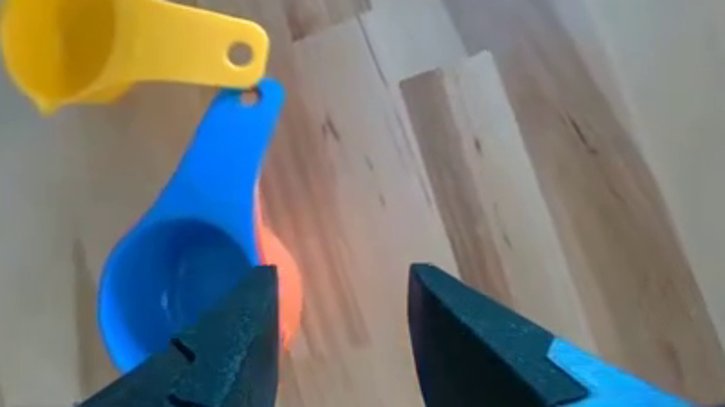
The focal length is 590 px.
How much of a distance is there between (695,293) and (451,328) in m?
0.20

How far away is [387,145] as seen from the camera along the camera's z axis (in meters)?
0.28

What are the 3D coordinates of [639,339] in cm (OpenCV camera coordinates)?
(11.2, 5.5, 25.4)

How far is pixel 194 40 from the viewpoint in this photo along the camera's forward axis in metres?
0.24

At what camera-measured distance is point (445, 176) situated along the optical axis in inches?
10.80

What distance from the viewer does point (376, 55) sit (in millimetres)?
285

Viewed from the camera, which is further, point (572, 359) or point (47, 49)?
point (47, 49)

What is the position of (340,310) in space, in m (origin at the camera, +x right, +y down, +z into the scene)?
(-0.011, 0.050, 0.279)

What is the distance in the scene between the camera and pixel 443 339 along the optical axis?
0.292ft

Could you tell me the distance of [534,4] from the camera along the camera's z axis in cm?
27.3

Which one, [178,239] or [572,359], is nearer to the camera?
[572,359]

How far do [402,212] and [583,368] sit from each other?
8.15 inches

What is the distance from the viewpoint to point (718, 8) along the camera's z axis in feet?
0.84

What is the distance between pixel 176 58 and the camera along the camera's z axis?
24.2 centimetres

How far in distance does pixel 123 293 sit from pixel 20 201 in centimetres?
13.5

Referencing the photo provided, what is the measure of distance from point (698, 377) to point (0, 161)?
1.210 ft

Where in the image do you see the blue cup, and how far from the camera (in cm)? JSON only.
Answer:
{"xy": [179, 268], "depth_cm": 25.2}

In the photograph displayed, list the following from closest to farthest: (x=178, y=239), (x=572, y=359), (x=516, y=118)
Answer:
1. (x=572, y=359)
2. (x=178, y=239)
3. (x=516, y=118)
